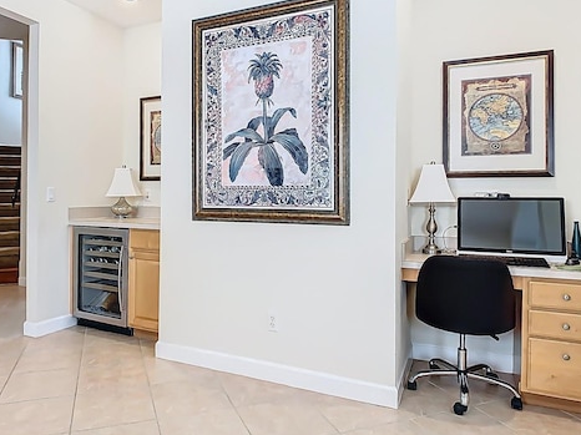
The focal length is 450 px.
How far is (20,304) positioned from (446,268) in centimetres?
415

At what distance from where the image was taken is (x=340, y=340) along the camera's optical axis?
269cm

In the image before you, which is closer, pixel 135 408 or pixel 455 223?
pixel 135 408

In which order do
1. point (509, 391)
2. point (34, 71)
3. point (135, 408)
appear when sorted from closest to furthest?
1. point (135, 408)
2. point (509, 391)
3. point (34, 71)

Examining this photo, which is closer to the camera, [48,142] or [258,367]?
[258,367]

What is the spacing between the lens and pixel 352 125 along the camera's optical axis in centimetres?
261

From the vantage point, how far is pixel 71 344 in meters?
3.38

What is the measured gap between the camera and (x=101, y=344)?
3.41 m

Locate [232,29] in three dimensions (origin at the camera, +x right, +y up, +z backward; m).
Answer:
(-0.38, 1.23, -2.87)

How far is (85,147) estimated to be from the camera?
391 centimetres

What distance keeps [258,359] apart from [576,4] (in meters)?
3.02

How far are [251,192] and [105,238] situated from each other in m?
1.58

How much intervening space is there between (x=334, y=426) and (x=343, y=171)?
1345mm

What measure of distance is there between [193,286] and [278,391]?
89cm

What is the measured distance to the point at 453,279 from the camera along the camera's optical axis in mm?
2556

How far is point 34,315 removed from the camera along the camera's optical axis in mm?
3531

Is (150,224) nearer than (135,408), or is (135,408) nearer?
(135,408)

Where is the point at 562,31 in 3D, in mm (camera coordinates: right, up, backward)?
(1733, 1195, -3018)

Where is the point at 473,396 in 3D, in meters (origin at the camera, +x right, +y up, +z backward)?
(1.05, -1.04, -2.80)

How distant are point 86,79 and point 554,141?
3.69 meters

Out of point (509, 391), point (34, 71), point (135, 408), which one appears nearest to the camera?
point (135, 408)

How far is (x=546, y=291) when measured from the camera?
258 centimetres

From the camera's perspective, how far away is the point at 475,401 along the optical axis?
8.95ft
